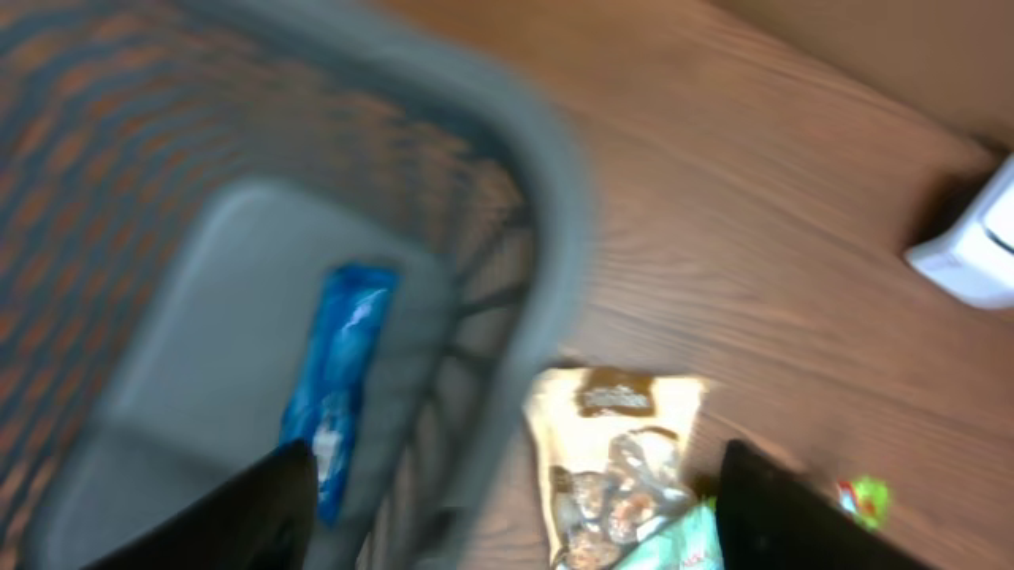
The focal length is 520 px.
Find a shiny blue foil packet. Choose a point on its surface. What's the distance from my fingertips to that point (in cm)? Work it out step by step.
Where the fingertips would meet: at (504, 469), depth ≈ 9.5 cm
Shiny blue foil packet: at (325, 402), depth ≈ 39.4 cm
Forward = object depth - fingertip depth = 39.4 - 9.5 = 29.9 cm
Right of the fingertips ≈ -14.0 cm
Down from the fingertips ≈ 5.5 cm
Distance = √(forward² + right² + down²) = √(29.9² + (-14.0)² + 5.5²) = 33.5 cm
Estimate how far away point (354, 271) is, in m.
0.42
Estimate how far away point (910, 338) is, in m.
0.50
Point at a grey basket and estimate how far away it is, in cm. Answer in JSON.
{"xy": [255, 141], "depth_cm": 35.8}
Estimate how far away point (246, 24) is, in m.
0.21
